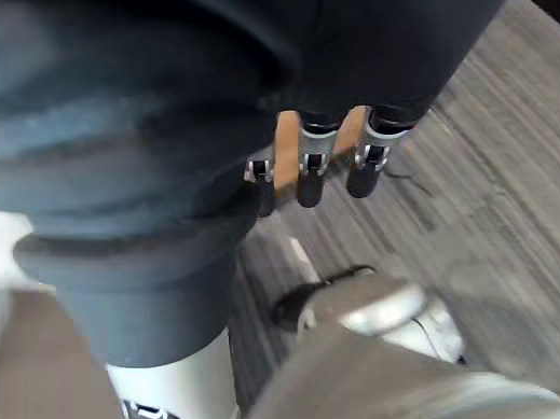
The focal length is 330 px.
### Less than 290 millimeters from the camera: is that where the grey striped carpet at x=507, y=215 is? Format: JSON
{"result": false}

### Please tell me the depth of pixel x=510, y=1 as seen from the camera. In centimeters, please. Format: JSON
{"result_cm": 63}

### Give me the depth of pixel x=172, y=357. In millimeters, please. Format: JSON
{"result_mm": 73}

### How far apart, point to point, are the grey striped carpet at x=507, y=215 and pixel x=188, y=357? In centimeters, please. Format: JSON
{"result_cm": 59}

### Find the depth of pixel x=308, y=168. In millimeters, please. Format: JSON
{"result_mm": 167}

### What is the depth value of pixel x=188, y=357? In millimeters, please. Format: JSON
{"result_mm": 75}

